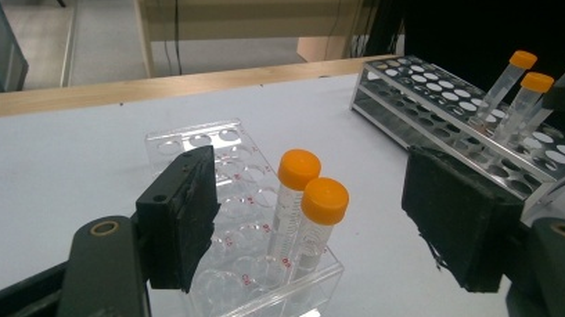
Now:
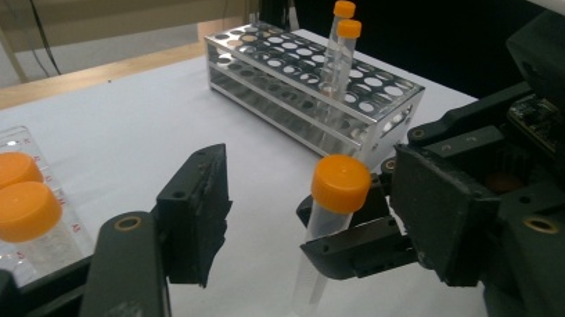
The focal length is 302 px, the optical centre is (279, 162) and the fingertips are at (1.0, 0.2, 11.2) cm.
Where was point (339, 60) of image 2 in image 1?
[513, 110]
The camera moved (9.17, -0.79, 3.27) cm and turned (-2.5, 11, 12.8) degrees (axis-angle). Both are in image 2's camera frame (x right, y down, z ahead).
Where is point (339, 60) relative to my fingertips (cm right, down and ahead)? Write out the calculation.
Same point in image 1: (513, 110)
Lens distortion: small
Without the rotation = (513, 110) rotated by (2.5, -11, -12.8) degrees = (418, 63)
Disparity in x = 418 - 339 = 79 px
Pixels from centre = 418 - 279 = 139 px
Depth = (focal length * move right - pixels from centre * move ahead) / disparity = (302 * 9.17 - 139 * 3.27) / 79 = (2769.34 - 454.53) / 79 = 2314.81 / 79 = 29.3 cm
Right of the camera = (x - centre x) * depth / focal length = (339 - 279) * 29.3 / 302 = 5.8 cm
Down from the camera = (y - centre y) * depth / focal length = (60 - 162) * 29.3 / 302 = -9.9 cm
Offset = (right, down, depth) - fingertips = (5.8, -9.9, 29.3) - (1.0, 0.2, 11.2) = (4.8, -10.1, 18.1) cm
Between the fingers? no
